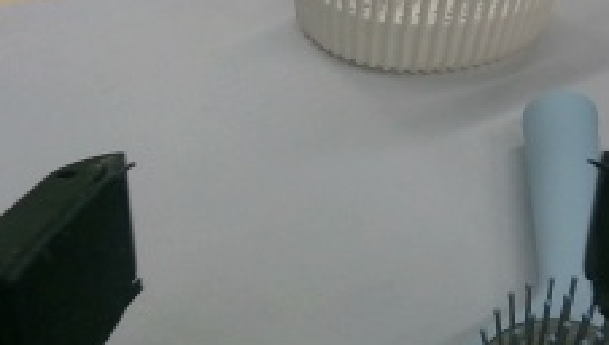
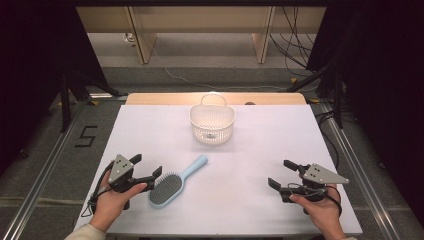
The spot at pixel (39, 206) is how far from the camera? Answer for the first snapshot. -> about 79 mm
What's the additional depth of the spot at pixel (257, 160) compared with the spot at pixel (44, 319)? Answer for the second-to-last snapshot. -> about 187 mm
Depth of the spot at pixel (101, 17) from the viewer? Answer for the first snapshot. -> about 348 mm
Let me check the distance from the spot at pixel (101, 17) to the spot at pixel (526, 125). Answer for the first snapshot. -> about 249 mm
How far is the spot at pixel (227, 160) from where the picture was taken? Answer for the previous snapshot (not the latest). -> about 256 mm
